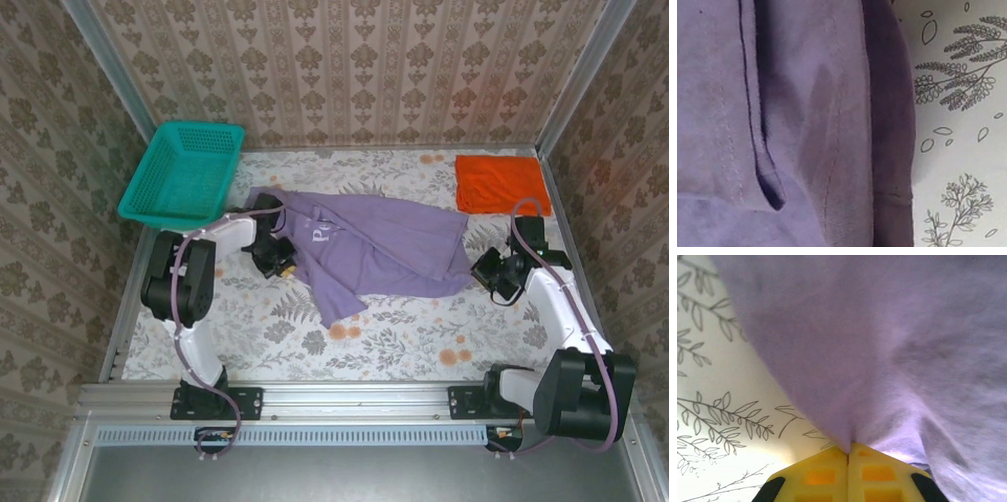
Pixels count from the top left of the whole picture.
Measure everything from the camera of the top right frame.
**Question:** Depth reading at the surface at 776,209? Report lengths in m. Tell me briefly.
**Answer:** 0.205 metres from the camera.

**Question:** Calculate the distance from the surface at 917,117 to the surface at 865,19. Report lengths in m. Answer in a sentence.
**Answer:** I'd say 0.041 metres.

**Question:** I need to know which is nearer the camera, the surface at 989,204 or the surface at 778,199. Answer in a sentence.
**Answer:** The surface at 989,204 is the nearer one.

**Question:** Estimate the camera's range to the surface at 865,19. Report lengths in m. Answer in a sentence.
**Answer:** I'd say 0.165 metres.

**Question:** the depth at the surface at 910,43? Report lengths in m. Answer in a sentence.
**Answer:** It's 0.167 metres away.

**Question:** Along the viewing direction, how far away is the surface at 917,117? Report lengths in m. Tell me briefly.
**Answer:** 0.174 metres, roughly.

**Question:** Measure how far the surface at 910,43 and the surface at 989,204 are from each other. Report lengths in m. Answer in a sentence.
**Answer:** I get 0.065 metres.

